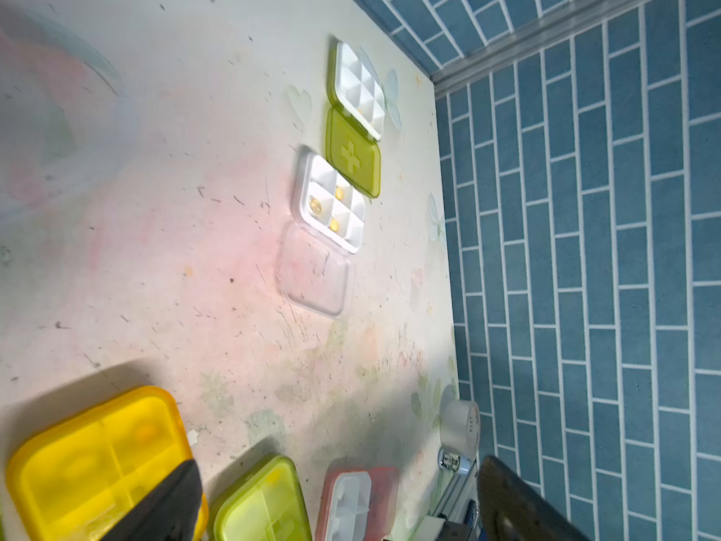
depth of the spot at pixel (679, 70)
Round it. 50 centimetres
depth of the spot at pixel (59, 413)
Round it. 14 centimetres
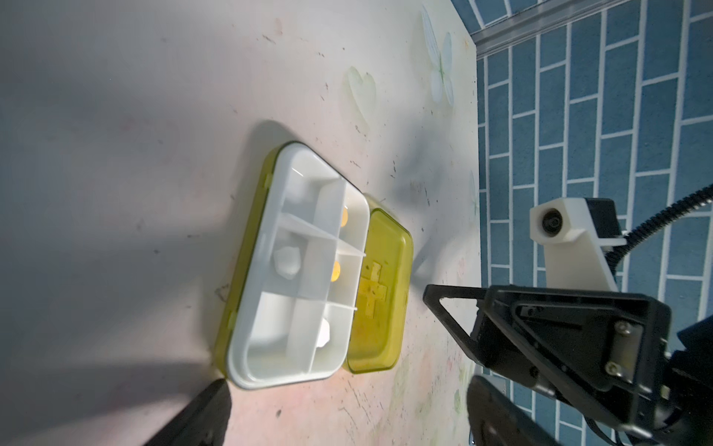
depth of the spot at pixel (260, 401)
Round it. 11 centimetres
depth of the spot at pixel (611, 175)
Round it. 42 centimetres
